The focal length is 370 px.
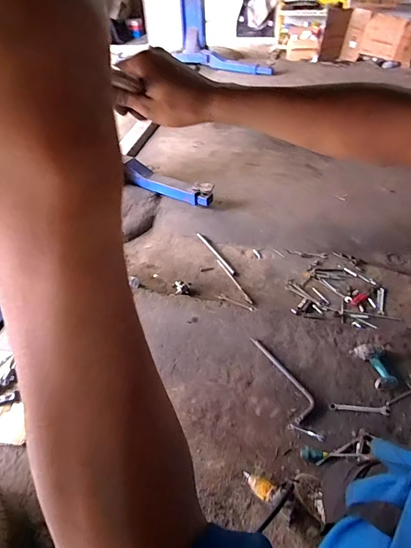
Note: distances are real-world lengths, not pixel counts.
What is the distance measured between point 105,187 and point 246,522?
1.464 metres

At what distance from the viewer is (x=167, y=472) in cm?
17.0

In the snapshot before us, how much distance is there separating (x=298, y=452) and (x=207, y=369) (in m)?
0.538

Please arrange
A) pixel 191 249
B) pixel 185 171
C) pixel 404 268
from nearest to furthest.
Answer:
pixel 404 268 → pixel 191 249 → pixel 185 171

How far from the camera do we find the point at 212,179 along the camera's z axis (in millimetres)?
2769

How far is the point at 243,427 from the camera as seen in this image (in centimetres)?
151.5

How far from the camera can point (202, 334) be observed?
75.47 inches

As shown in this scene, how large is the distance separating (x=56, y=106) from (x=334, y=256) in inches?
94.71

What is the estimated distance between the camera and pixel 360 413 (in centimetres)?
152.7

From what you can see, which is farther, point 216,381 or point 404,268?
point 404,268

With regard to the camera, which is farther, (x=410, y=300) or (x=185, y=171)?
(x=185, y=171)

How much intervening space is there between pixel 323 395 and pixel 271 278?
2.739 feet

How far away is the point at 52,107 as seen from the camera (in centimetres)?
10.8

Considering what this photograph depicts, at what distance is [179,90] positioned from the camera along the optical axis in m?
0.387

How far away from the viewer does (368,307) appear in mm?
2023

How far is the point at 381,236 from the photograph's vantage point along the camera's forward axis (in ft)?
7.965

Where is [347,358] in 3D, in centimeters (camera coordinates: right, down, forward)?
(65.0, 38.7, 171.8)

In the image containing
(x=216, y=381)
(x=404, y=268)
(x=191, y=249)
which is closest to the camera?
(x=216, y=381)

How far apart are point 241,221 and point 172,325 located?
1.045m

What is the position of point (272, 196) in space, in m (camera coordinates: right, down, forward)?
(0.482, -0.560, 2.687)

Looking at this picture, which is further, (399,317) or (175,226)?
(175,226)

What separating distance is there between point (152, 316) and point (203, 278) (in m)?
0.490

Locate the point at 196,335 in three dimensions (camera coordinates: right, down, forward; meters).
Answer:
(-0.044, 0.312, 1.907)
